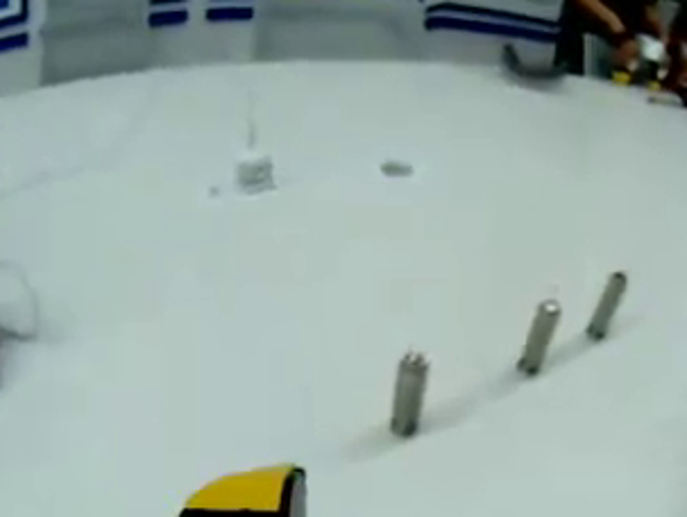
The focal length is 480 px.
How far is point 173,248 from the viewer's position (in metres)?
0.401

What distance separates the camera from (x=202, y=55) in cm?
193.1

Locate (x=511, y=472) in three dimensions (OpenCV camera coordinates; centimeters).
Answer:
(8.6, 12.0, 23.6)

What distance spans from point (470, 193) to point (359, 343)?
26.6cm

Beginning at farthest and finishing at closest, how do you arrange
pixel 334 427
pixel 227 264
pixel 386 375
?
pixel 227 264 → pixel 386 375 → pixel 334 427

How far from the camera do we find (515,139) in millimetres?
683

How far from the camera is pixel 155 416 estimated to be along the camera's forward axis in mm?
263

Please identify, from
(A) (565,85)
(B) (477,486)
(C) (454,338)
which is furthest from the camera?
(A) (565,85)

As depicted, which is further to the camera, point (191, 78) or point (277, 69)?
point (277, 69)

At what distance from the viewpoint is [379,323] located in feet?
1.112

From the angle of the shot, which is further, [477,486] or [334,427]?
[334,427]

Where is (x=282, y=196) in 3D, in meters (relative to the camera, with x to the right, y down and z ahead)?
(-0.064, -0.061, 0.485)

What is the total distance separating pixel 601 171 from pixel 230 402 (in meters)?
0.598

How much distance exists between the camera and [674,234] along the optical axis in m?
0.471

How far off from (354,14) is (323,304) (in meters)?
0.878

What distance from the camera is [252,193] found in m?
0.483

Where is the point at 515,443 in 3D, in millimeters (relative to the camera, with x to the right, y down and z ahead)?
(94, 109, 252)

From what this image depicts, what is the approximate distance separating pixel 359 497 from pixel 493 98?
84.4 cm

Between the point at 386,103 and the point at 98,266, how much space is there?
559 millimetres

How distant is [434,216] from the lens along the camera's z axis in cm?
46.8

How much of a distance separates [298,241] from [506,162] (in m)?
0.335

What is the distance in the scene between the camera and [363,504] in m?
0.224

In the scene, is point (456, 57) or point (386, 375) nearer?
point (386, 375)
